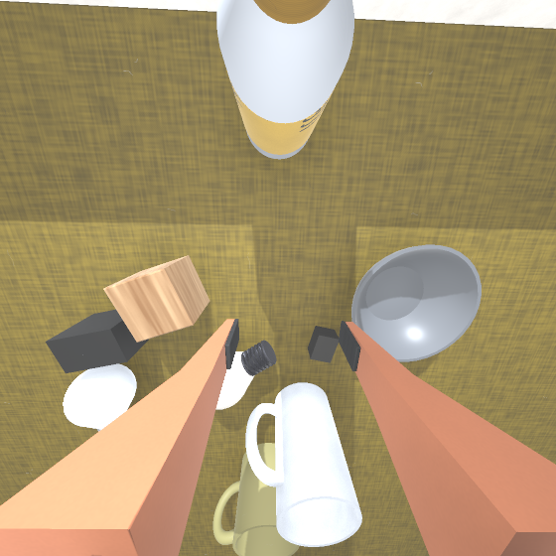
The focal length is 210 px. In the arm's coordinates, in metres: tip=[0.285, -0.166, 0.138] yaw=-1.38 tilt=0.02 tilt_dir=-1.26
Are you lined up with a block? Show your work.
Block: pixel (323, 344)
Going straight down, the gripper lands at: (282, 284)
Gap right in the image ≈ 0.043 m
Gap up in the image ≈ -0.057 m
Image right, in the arm's axes = (cos(yaw), sin(yaw)) = (cos(-1.38), sin(-1.38)) = (0.190, -0.982)
Image up, in the arm's axes = (-sin(yaw), cos(yaw)) = (0.982, 0.190)
Move = gap right * image right + gap up * image up = 0.043 * (0.190, -0.982) + (-0.057) * (0.982, 0.190) = (-0.048, -0.053) m
Goal = tip + move = (0.285, -0.166) + (-0.048, -0.053) = (0.237, -0.219) m
Length of the move = sqrt((-0.048)^2 + (-0.053)^2) = 0.072 m
Lined up (within 0.02 m)? 0.072 >= 0.02, so no
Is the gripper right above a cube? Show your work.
Cube: pixel (159, 299)
Going straight down, the gripper lands at: (282, 284)
Gap right in the image ≈ -0.097 m
Gap up in the image ≈ 0.004 m
Image right, in the arm's axes = (cos(yaw), sin(yaw)) = (cos(-1.38), sin(-1.38)) = (0.190, -0.982)
Image up, in the arm's axes = (-sin(yaw), cos(yaw)) = (0.982, 0.190)
Move = gap right * image right + gap up * image up = -0.097 * (0.190, -0.982) + 0.004 * (0.982, 0.190) = (-0.015, 0.096) m
Goal = tip + move = (0.285, -0.166) + (-0.015, 0.096) = (0.270, -0.070) m
Length of the move = sqrt((-0.015)^2 + 0.096^2) = 0.097 m
Lined up (within 0.02 m)? 0.097 >= 0.02, so no
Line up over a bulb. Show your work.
Bulb: pixel (244, 372)
Going straight down, the gripper lands at: (282, 284)
Gap right in the image ≈ -0.036 m
Gap up in the image ≈ -0.074 m
Image right, in the arm's axes = (cos(yaw), sin(yaw)) = (cos(-1.38), sin(-1.38)) = (0.190, -0.982)
Image up, in the arm's axes = (-sin(yaw), cos(yaw)) = (0.982, 0.190)
Move = gap right * image right + gap up * image up = -0.036 * (0.190, -0.982) + (-0.074) * (0.982, 0.190) = (-0.080, 0.021) m
Goal = tip + move = (0.285, -0.166) + (-0.080, 0.021) = (0.205, -0.145) m
Length of the move = sqrt((-0.080)^2 + 0.021^2) = 0.083 m
Lined up to begin with (within 0.02 m)? 0.083 >= 0.02, so no
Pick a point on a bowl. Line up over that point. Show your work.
Bowl: pixel (417, 301)
Going straight down, the gripper lands at: (282, 284)
Gap right in the image ≈ 0.142 m
Gap up in the image ≈ -0.015 m
Image right, in the arm's axes = (cos(yaw), sin(yaw)) = (cos(-1.38), sin(-1.38)) = (0.190, -0.982)
Image up, in the arm's axes = (-sin(yaw), cos(yaw)) = (0.982, 0.190)
Move = gap right * image right + gap up * image up = 0.142 * (0.190, -0.982) + (-0.015) * (0.982, 0.190) = (0.012, -0.142) m
Goal = tip + move = (0.285, -0.166) + (0.012, -0.142) = (0.297, -0.308) m
Length of the move = sqrt(0.012^2 + (-0.142)^2) = 0.143 m
Lined up to begin with (within 0.02 m)? 0.143 >= 0.02, so no
